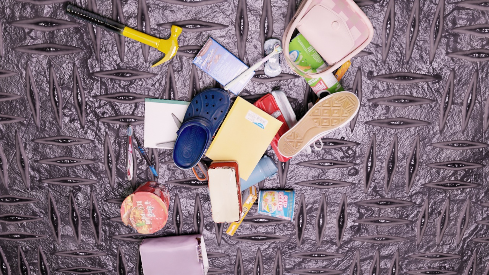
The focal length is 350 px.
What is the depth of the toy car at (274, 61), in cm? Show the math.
Edge pixels: (272, 38), (272, 77)
True size across the view: about 10.6 cm
Apparent size = 77 - 38 = 39 px
Depth = focal length * true size / apparent size = 350 * 10.6 / 39 = 95.1 cm
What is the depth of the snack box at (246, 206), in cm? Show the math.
Edge pixels: (255, 186), (226, 233)
True size across the view: about 17.1 cm
Apparent size = sqrt((255 - 226)^2 + (233 - 186)^2) = 55 px
Depth = focal length * true size / apparent size = 350 * 17.1 / 55 = 108.8 cm
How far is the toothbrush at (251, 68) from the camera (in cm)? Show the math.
Edge pixels: (223, 88), (281, 47)
True size across the view: about 19.1 cm
Apparent size = sqrt((281 - 223)^2 + (88 - 47)^2) = 71 px
Depth = focal length * true size / apparent size = 350 * 19.1 / 71 = 94.2 cm
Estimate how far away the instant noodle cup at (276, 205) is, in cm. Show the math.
Edge pixels: (258, 205), (294, 205)
True size across the view: about 11.2 cm
Apparent size = 294 - 258 = 36 px
Depth = focal length * true size / apparent size = 350 * 11.2 / 36 = 108.9 cm
